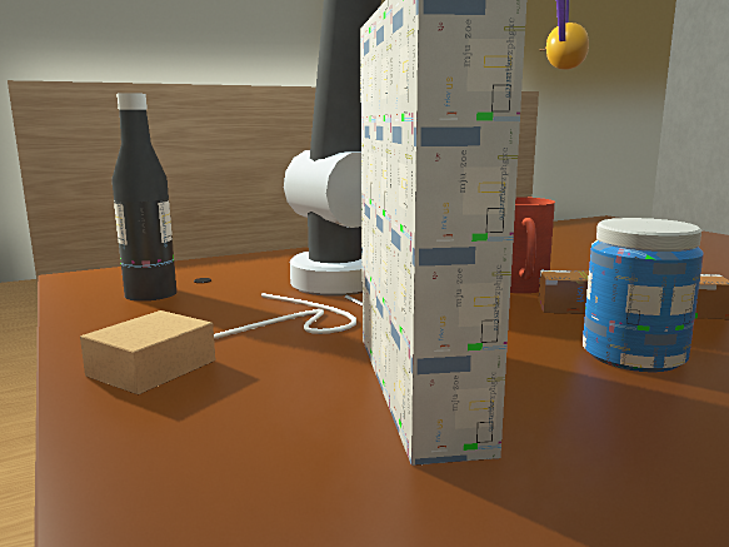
The direct distance between the spot at <705, 461> and the bottle @ <141, 208> works out to 0.581 meters.
Of the bottle @ <141, 208> and the box @ <442, 207>, the one nearer the lens is the box.
The camera is separated from the spot at <245, 471> by 0.355 meters.
The spot at <120, 224> has a depth from the camera of 0.683 meters.
The spot at <519, 260> has a depth from the camera of 0.712 meters.
Looking through the camera, the spot at <488, 281> is about 0.338 meters away.
